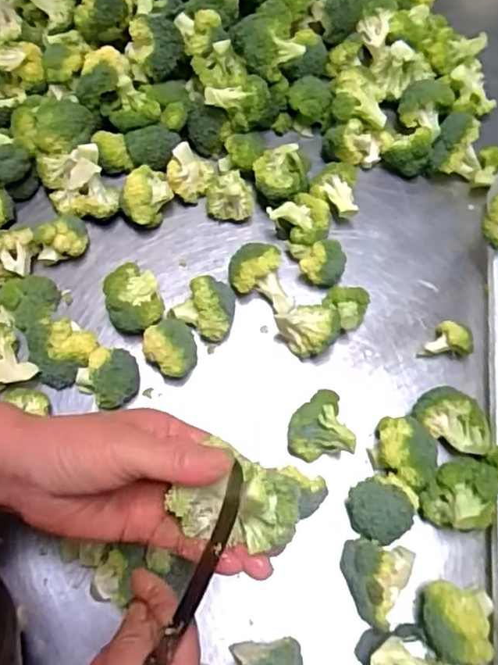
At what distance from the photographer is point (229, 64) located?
55.2 centimetres

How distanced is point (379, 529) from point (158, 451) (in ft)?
0.70

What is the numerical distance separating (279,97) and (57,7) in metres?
0.23

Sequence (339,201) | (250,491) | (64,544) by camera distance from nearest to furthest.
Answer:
(250,491), (64,544), (339,201)

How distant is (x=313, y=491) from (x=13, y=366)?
0.26 meters

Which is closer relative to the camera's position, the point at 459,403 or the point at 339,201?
the point at 459,403

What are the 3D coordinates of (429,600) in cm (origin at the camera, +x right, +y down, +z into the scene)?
(12.0, 17.6, 44.6)

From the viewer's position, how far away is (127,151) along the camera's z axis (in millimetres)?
568

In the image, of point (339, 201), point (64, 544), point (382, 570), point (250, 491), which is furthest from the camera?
point (339, 201)

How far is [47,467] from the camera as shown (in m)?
0.32

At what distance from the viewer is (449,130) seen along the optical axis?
563 mm

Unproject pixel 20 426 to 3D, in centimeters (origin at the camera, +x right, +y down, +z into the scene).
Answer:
(-12.1, 4.7, 32.5)

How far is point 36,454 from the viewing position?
0.32m

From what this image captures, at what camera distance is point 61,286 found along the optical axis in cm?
55.2

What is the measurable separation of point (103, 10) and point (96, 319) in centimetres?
28.4

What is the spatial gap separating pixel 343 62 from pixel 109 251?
308 mm

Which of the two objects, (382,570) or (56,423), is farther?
(382,570)

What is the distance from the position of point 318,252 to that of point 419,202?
13.1cm

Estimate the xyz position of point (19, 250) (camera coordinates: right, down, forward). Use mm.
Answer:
(-200, -73, 517)

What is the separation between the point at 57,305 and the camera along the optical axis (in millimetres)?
541

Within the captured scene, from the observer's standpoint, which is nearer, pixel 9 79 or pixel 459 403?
pixel 459 403

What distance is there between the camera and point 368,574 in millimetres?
445

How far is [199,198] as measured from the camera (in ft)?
1.89
